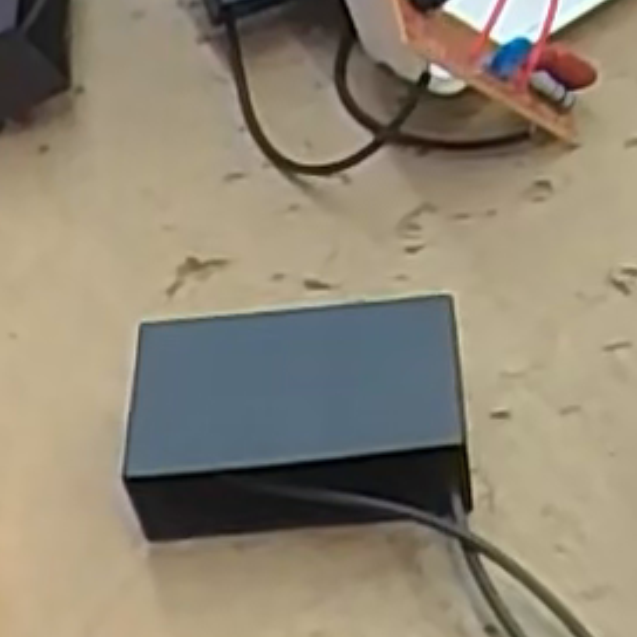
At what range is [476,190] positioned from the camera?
0.865 ft

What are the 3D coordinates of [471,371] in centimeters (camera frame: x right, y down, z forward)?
(2.4, 0.8, 23.7)

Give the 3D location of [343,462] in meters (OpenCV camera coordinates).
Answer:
(0.004, 0.020, 0.213)

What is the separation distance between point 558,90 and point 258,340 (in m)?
0.078

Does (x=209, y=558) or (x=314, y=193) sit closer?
(x=209, y=558)

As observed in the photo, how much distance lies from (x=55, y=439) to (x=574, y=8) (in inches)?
4.99

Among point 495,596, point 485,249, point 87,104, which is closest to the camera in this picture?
point 495,596

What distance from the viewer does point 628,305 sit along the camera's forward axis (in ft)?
0.802

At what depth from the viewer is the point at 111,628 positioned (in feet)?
0.721

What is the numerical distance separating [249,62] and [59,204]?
0.157ft

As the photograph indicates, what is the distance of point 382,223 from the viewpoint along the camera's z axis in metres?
0.263

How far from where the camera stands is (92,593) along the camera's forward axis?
224 millimetres

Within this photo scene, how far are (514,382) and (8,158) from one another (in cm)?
11.1

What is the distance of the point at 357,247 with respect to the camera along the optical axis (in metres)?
0.260

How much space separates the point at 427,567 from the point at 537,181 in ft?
0.254

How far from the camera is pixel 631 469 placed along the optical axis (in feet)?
0.736

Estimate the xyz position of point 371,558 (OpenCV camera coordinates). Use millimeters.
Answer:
(8, 35, 222)

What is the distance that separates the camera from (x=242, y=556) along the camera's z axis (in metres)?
0.226

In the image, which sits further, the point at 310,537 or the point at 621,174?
the point at 621,174

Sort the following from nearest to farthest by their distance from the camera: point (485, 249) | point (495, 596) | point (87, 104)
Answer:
1. point (495, 596)
2. point (485, 249)
3. point (87, 104)

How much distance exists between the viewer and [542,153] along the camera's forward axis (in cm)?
26.5

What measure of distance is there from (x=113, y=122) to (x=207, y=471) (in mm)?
99

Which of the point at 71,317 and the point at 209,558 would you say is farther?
the point at 71,317
